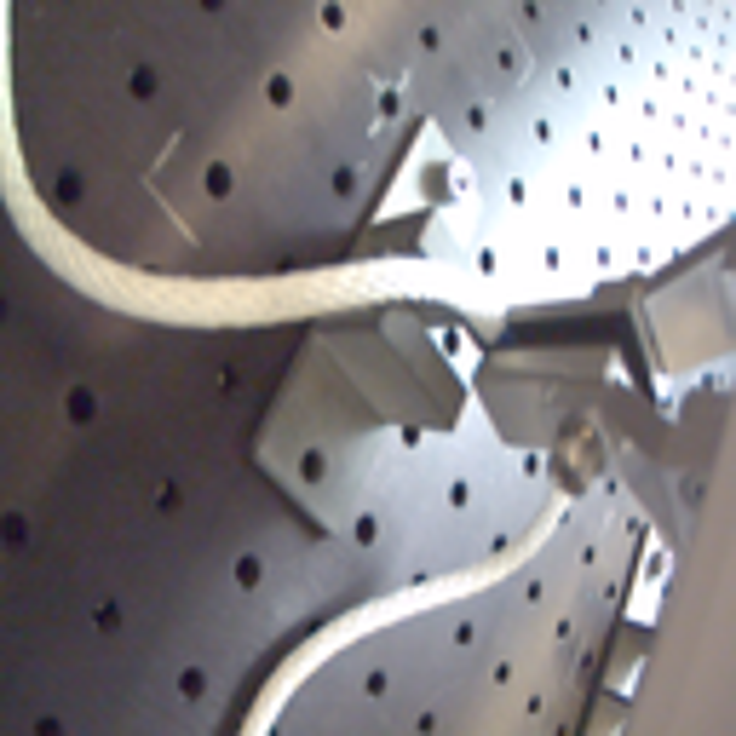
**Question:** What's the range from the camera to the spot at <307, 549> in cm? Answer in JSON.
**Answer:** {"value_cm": 14.9}

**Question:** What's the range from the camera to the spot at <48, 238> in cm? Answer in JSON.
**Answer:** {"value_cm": 9.6}

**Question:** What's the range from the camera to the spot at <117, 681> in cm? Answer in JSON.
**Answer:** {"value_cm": 11.9}

